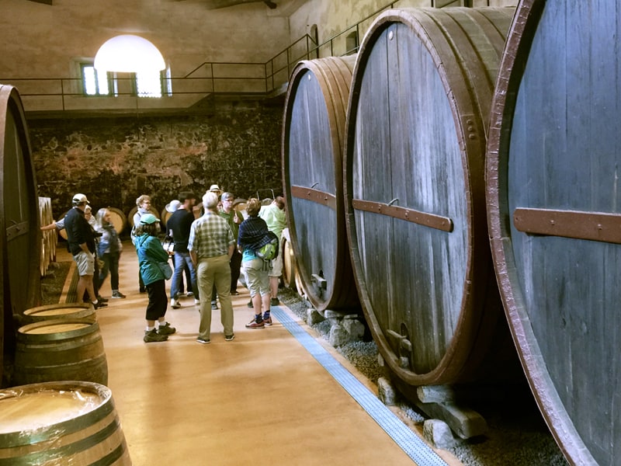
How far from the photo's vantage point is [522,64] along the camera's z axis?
216 cm

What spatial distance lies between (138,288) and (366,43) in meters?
6.61

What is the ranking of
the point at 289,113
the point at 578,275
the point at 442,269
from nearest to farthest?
the point at 578,275 < the point at 442,269 < the point at 289,113

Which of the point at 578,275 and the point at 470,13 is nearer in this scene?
the point at 578,275

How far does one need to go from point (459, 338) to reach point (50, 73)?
58.3ft

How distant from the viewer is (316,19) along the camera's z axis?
56.5ft

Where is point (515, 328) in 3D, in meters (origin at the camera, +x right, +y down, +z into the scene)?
(0.75, 0.35, 2.29)

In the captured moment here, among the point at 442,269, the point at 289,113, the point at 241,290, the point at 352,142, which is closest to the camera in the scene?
the point at 442,269

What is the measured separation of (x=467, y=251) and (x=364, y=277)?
5.37ft

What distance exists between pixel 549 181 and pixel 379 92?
175cm

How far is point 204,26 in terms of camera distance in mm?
19297

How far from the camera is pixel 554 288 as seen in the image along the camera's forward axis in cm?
214

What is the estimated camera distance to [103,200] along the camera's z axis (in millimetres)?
17391

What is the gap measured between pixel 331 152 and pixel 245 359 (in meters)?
2.13

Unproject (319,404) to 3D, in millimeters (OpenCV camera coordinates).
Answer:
(63, 1204, 4402)

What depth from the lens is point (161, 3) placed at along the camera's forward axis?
18.9 meters

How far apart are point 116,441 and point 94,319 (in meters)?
1.61

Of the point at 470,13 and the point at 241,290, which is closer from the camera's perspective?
the point at 470,13

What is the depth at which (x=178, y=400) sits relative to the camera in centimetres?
462

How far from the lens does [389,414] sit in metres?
4.07

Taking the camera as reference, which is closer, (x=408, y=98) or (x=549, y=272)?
(x=549, y=272)

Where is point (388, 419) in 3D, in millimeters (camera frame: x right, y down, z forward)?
(499, 1188, 4000)

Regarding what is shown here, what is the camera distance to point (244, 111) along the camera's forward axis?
61.1ft
